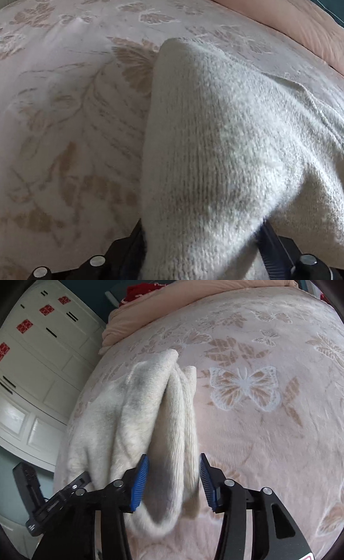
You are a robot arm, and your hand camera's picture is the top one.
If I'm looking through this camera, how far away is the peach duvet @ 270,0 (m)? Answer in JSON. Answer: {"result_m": 0.679}
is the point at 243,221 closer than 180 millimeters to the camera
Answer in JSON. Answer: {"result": true}
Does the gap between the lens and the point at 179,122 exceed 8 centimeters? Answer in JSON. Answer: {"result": true}
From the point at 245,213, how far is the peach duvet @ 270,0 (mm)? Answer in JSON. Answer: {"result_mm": 932}
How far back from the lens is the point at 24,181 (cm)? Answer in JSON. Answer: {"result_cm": 12.0}
